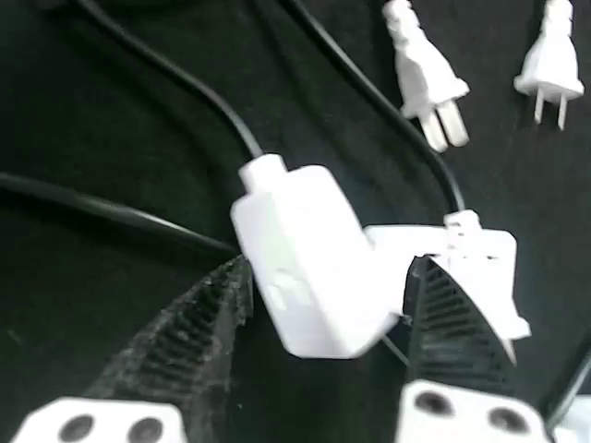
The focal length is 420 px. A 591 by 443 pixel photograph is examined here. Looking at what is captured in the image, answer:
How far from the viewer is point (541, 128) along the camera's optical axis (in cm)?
18.5

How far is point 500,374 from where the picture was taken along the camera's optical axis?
3.20 inches

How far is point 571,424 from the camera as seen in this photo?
0.17m

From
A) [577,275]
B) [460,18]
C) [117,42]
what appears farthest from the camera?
[577,275]

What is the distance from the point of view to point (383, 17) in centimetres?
15.7

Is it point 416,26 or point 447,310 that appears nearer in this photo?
point 447,310

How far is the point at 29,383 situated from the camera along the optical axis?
0.372 ft

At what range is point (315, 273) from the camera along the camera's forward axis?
109mm

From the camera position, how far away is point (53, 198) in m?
0.12

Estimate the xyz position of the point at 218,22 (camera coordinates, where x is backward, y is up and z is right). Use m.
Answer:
(-0.134, 0.062, -0.023)

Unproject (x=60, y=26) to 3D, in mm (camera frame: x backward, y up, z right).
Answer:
(-118, 53, -64)

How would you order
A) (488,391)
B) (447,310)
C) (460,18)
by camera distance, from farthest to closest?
1. (460,18)
2. (447,310)
3. (488,391)

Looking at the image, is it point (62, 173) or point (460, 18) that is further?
point (460, 18)

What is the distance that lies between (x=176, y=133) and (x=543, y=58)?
0.492ft

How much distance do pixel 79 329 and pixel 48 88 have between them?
6.8 cm

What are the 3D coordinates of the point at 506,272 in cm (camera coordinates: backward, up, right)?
(-13.6, -1.8, 7.0)

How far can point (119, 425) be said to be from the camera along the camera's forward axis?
70mm

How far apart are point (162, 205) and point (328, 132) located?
62 mm

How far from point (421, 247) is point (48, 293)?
0.11 meters

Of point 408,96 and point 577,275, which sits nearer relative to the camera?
point 408,96

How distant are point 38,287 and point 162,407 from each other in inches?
2.46

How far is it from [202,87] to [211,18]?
2.2cm

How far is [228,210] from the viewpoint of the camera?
0.440 ft
